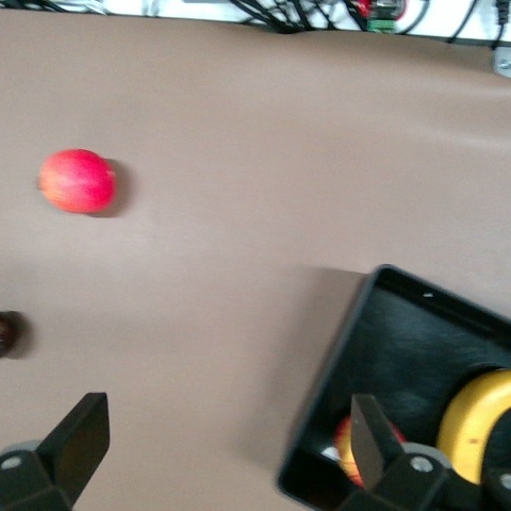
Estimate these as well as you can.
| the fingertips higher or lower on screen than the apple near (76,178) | lower |
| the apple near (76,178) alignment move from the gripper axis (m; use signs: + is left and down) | +0.19, -0.13 |
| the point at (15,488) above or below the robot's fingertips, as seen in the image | below |
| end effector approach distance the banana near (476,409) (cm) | 26 |
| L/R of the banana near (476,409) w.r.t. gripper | right |
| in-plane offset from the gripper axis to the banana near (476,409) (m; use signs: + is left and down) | -0.24, +0.12 |
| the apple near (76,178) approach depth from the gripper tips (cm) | 29 |
